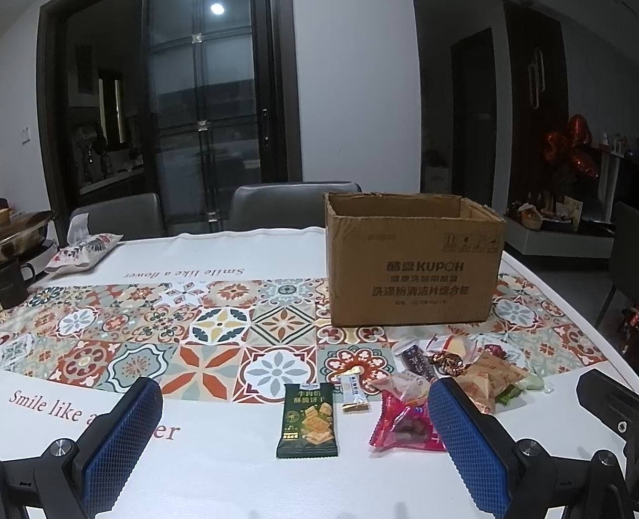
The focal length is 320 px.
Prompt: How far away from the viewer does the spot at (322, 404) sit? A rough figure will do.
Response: ~1ft

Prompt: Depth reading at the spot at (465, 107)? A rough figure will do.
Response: ~10ft

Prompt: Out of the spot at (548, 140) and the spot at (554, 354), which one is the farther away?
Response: the spot at (548, 140)

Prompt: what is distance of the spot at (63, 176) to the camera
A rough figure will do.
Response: ~5ft

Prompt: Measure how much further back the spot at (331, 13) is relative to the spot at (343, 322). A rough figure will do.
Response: ~3ft

